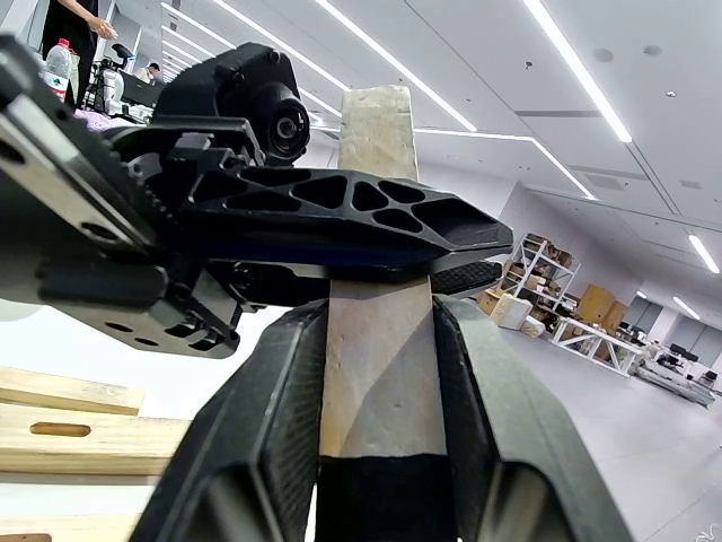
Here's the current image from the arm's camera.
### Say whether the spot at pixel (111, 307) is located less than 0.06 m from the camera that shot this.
No

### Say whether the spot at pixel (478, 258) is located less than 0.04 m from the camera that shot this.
No

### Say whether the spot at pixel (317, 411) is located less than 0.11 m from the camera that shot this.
Yes

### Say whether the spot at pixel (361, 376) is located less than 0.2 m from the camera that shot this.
Yes

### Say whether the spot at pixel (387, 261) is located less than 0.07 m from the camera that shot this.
No

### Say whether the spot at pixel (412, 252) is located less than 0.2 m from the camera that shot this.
Yes

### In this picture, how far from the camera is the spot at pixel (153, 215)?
It's about 0.088 m away.

